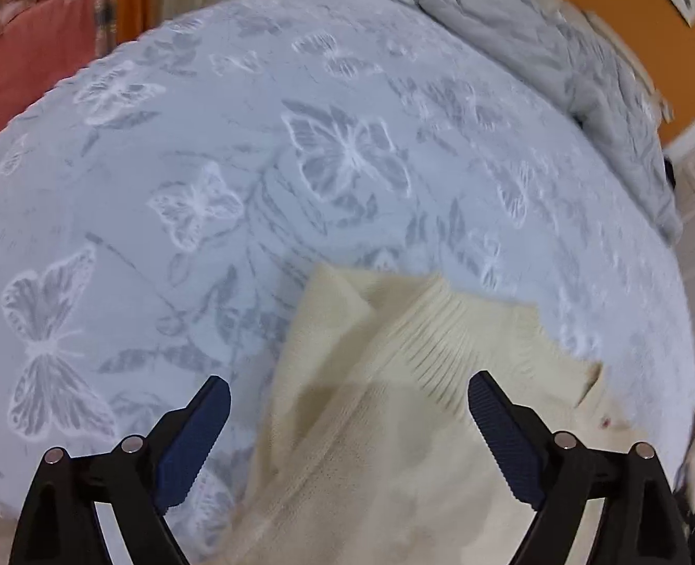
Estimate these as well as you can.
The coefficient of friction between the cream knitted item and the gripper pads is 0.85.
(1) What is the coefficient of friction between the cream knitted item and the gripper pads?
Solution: The coefficient of friction between the cream knitted item and the gripper pads is 0.85.
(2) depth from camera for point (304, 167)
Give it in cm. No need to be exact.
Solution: About 26 cm
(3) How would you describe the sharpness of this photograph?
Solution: Somewhat soft and slightly blurry
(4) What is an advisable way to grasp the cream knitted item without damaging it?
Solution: Pinch a fold gently; avoid snagging
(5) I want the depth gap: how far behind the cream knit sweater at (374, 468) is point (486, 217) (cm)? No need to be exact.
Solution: About 16 cm
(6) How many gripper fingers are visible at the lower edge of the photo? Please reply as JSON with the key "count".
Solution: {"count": 2}
